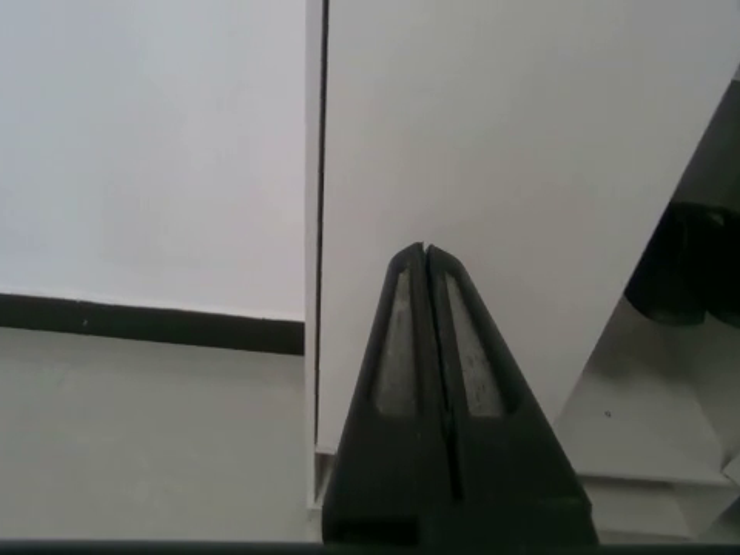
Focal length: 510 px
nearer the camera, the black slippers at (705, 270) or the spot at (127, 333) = The black slippers at (705, 270).
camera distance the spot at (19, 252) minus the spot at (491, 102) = 43 cm.
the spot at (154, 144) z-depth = 62 cm.
